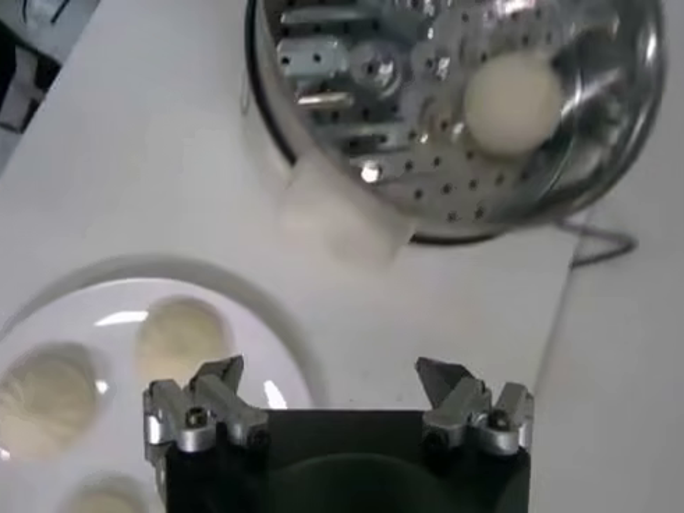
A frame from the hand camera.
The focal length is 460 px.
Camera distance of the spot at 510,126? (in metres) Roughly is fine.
Close to 0.35 m.
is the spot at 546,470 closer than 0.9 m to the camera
Yes.
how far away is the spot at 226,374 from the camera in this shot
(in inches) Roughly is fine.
Around 8 in.
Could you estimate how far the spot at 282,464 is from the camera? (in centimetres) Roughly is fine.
I'd say 14 cm.
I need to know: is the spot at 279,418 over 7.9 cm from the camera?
Yes.
